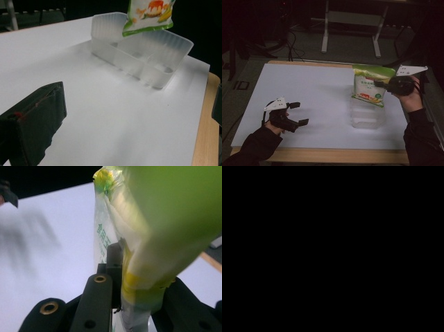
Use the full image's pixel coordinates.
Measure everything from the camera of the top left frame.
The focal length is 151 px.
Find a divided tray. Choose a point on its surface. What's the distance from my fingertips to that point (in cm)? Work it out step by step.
Where the fingertips would meet: pixel (138, 91), depth ~ 11.2 cm
Divided tray: pixel (141, 52), depth ~ 44.9 cm
Ahead = object depth - fingertip depth = 44.9 - 11.2 = 33.7 cm
Right of the fingertips ~ 4.0 cm
Down from the fingertips ~ -9.8 cm
Distance = sqrt(ahead**2 + right**2 + down**2) = sqrt(33.7**2 + 4.0**2 + (-9.8)**2) = 35.3 cm
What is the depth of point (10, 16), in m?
1.415
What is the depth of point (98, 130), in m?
0.227
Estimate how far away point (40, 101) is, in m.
0.067
